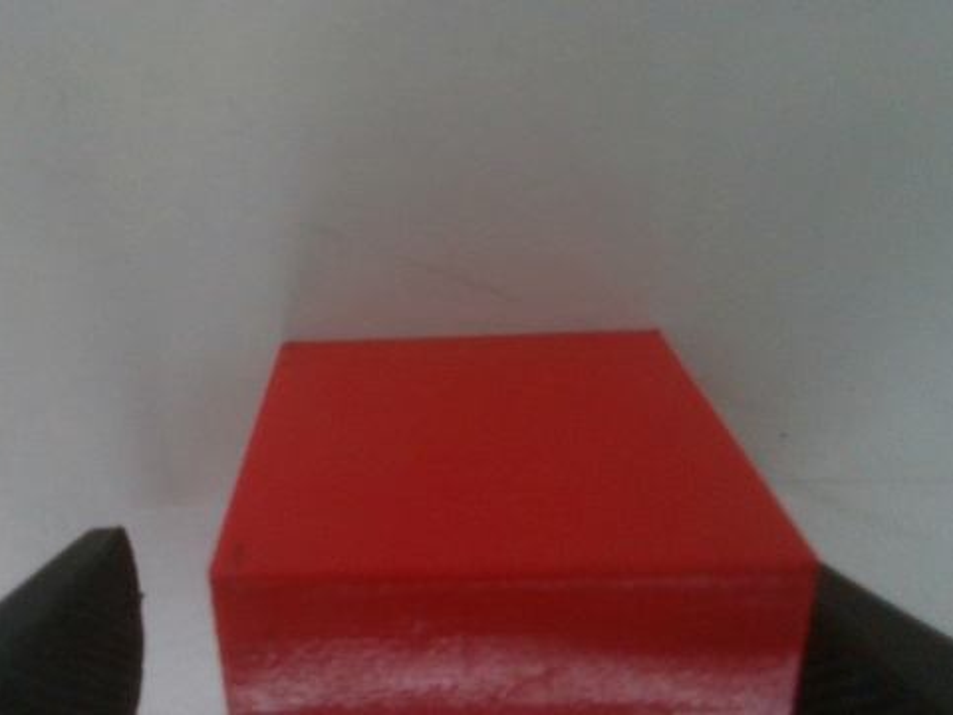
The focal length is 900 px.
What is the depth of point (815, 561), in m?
0.080
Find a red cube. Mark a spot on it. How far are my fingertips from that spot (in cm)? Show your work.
Where the fingertips would meet: pixel (433, 578), depth ≈ 11.9 cm
Red cube: pixel (505, 499), depth ≈ 8.5 cm
Forward = object depth - fingertip depth = 8.5 - 11.9 = -3.4 cm
Right of the fingertips ≈ 0.6 cm
Down from the fingertips ≈ -1.6 cm
Straight-line distance = √(forward² + right² + down²) = √((-3.4)² + 0.6² + (-1.6)²) = 3.8 cm
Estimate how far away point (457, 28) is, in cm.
10.6
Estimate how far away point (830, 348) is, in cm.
11.9
